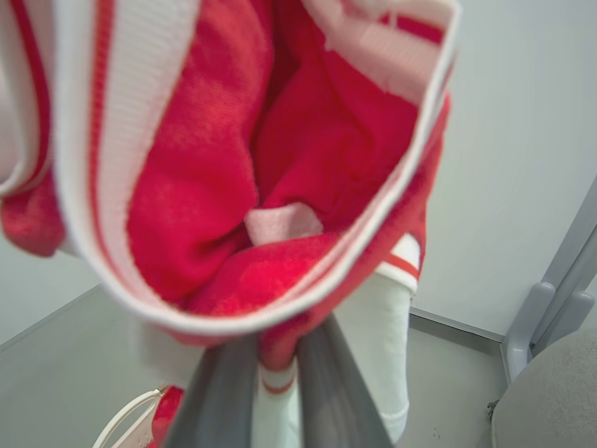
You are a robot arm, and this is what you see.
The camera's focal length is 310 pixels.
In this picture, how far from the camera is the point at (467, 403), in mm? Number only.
639
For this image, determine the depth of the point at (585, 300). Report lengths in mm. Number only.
620
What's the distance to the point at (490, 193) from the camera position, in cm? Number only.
61.6
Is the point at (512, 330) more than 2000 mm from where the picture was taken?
No.
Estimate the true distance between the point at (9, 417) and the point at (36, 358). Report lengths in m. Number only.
0.139
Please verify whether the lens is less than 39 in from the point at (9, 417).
Yes.
